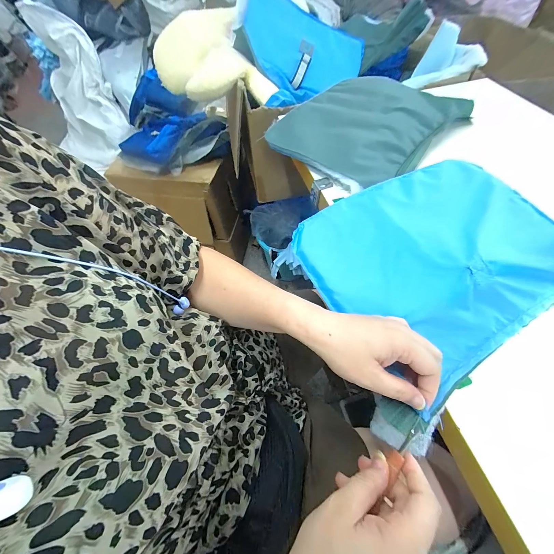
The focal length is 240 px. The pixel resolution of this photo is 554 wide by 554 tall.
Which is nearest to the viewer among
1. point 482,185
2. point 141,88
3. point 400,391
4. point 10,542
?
point 10,542

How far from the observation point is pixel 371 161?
15.76 inches

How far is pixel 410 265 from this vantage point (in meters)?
0.286

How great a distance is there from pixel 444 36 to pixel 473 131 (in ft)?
0.855

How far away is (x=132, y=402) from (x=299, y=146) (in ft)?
1.382

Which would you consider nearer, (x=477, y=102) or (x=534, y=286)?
(x=534, y=286)

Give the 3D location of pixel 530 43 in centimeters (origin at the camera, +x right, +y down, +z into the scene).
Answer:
(91.6, -84.2, 86.9)

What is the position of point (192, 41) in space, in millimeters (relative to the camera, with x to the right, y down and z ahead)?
(-223, -619, 633)

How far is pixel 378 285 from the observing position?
0.946 feet

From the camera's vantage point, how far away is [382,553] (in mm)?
140

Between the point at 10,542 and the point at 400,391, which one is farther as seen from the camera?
the point at 400,391

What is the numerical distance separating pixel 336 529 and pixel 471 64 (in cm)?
86.1

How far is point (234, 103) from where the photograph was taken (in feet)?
1.949

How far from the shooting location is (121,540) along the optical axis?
0.451 feet

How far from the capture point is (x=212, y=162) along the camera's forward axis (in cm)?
83.8

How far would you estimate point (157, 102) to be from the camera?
0.871m

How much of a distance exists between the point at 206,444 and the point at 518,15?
253.9 centimetres

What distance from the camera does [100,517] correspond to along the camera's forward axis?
0.419 ft

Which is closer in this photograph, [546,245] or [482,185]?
[546,245]

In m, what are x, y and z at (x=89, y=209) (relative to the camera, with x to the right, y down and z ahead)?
(-0.162, -0.059, 0.208)

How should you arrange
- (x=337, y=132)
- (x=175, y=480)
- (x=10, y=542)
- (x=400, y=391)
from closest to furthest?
(x=10, y=542), (x=175, y=480), (x=400, y=391), (x=337, y=132)

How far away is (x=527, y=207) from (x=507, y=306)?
175 millimetres

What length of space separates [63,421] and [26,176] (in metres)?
0.166
